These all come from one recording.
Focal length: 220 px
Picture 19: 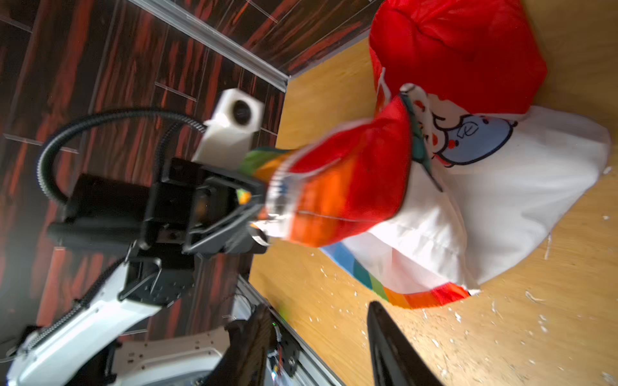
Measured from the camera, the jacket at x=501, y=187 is 27.2 cm away.
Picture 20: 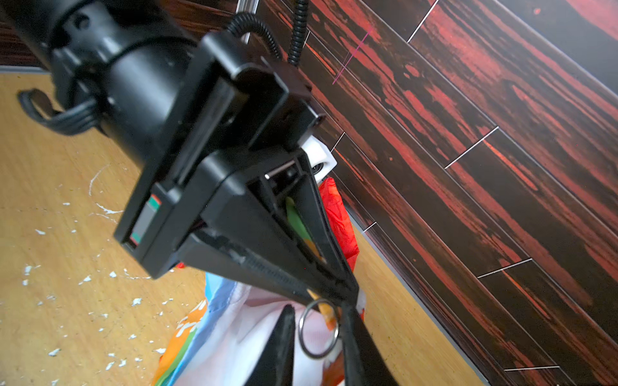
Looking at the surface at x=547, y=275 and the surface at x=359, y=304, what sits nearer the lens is the surface at x=359, y=304.
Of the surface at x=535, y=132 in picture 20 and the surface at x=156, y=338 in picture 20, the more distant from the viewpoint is the surface at x=535, y=132 in picture 20.
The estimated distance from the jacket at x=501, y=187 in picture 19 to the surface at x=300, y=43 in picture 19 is 61.9 cm.
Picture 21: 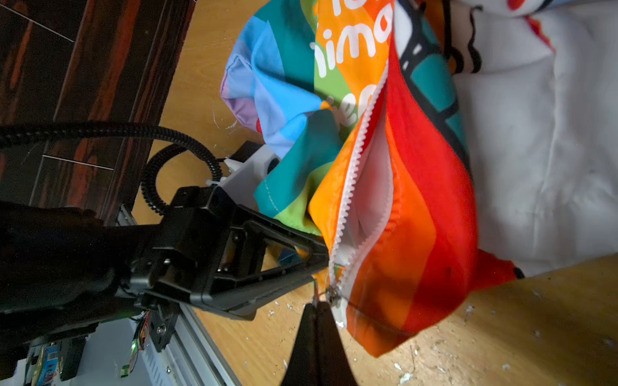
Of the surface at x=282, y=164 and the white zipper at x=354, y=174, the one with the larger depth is the surface at x=282, y=164.
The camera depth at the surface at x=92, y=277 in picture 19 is 57.5 cm.
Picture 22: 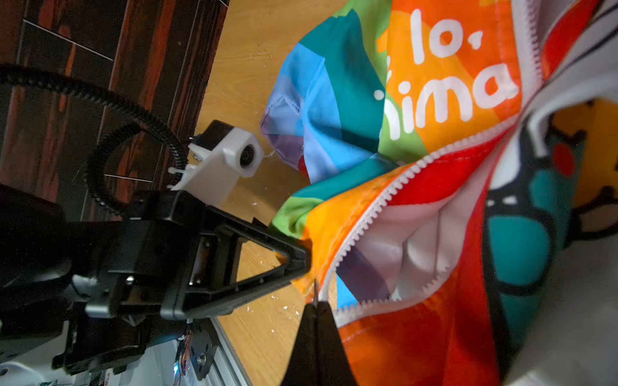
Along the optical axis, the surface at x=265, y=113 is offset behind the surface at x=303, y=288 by 8.0 cm.
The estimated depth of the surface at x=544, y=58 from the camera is 10.9 cm.
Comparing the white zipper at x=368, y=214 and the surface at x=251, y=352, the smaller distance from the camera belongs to the white zipper at x=368, y=214.
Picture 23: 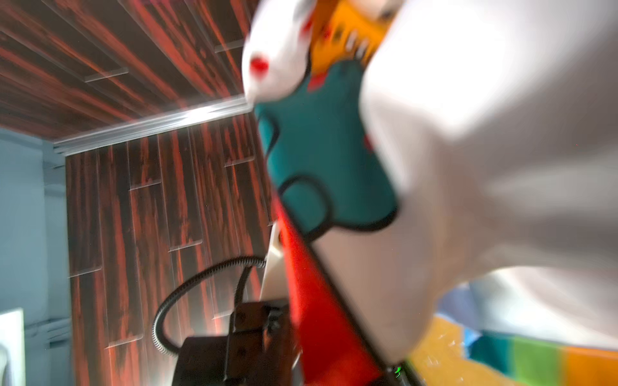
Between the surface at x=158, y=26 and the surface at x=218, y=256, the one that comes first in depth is the surface at x=158, y=26.
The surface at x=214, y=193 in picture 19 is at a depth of 17.6 cm.
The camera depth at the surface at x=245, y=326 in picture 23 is 17.8 cm.
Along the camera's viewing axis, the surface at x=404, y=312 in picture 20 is 53.3 cm out.
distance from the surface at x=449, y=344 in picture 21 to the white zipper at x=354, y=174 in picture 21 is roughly 12.4 cm
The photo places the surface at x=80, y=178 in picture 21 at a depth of 50.1 cm.
